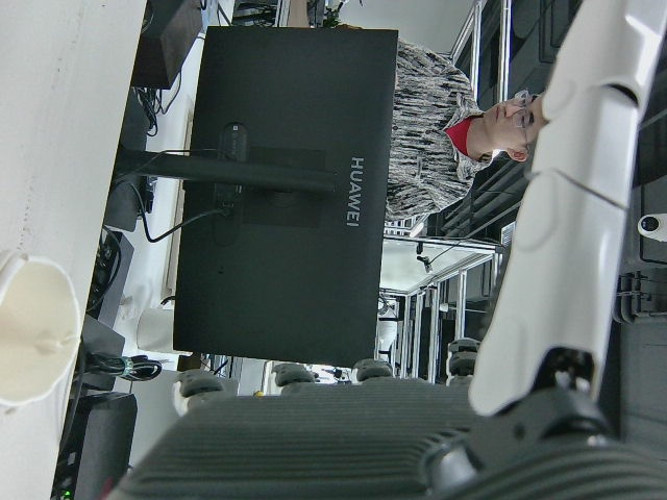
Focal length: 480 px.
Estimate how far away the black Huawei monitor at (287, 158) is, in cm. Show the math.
Physical size ≈ 52.0 cm
Edges: (272, 358), (297, 29)
Apparent size = √((297 − 272)² + (358 − 29)²) = 330 px
Distance = focal length × physical size / apparent size = 480 × 52.0 / 330 = 75.6 cm
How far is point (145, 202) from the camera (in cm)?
81.0
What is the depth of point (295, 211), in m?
0.737
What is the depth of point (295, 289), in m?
0.731
